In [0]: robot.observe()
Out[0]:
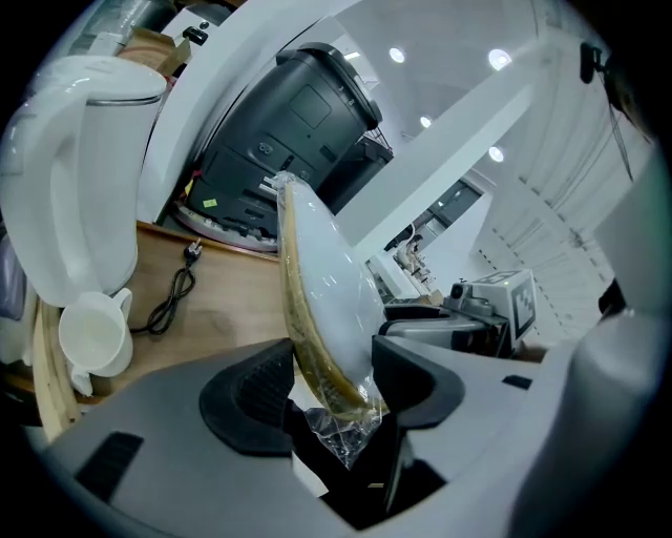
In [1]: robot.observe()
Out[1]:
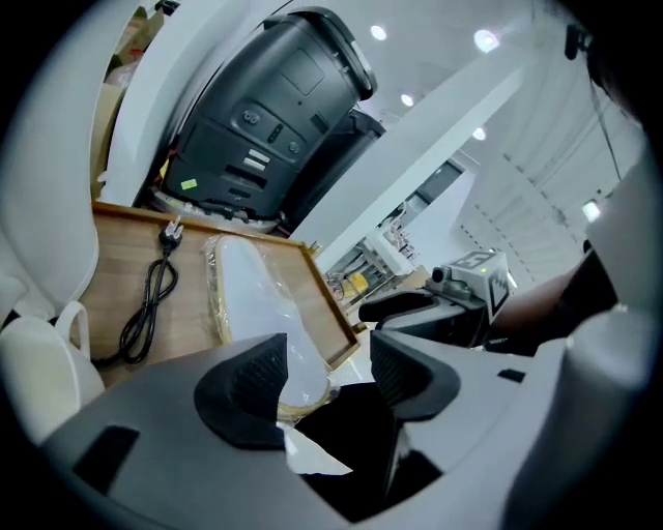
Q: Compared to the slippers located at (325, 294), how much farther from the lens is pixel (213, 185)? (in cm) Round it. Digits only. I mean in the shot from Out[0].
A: 44
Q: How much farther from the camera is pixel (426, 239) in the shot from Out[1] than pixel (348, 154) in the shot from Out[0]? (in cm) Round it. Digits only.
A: 353
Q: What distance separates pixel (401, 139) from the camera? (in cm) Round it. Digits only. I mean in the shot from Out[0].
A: 440
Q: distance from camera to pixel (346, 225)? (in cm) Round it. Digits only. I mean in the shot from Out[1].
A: 69
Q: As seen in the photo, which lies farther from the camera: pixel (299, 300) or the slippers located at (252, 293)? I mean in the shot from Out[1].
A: pixel (299, 300)
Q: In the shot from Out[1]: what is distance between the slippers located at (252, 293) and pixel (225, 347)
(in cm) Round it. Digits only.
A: 15
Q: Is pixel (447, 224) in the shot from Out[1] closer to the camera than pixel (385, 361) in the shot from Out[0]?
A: no
